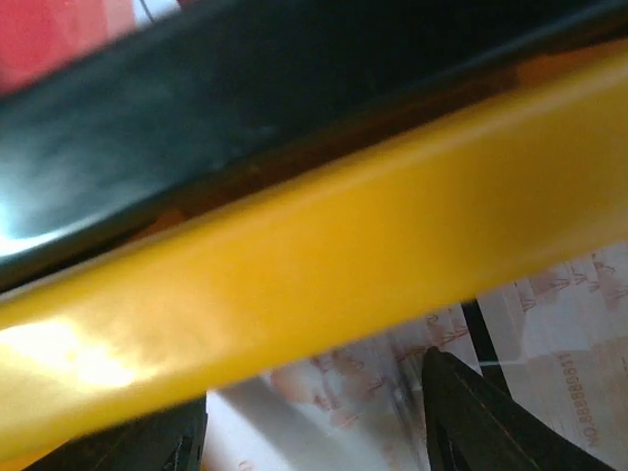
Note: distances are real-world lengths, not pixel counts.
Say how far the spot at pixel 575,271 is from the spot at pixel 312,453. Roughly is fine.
Approx. 7 centimetres.
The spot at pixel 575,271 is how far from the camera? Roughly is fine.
Approx. 9 centimetres.
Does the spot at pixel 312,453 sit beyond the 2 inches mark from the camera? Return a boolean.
True
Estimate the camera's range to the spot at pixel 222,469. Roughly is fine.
Approx. 11 centimetres.
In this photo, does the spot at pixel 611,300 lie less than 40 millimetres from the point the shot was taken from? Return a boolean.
False
